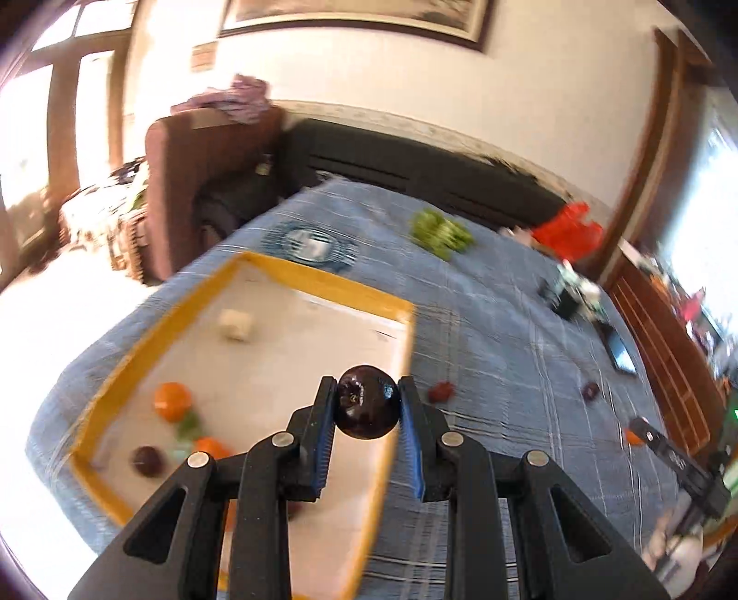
- depth to the point at (196, 189): 109.9 cm
- the dark plum at pixel (148, 460) depth estimate: 13.9 cm
- camera depth of the blue checked cloth at pixel (508, 323): 40.1 cm
- foreground pick, the yellow tray at pixel (323, 282) vs the point at (172, 273): the yellow tray at pixel (323, 282)
- Euclidean distance the dark plum at pixel (148, 460) to the point at (196, 189): 136.0 cm
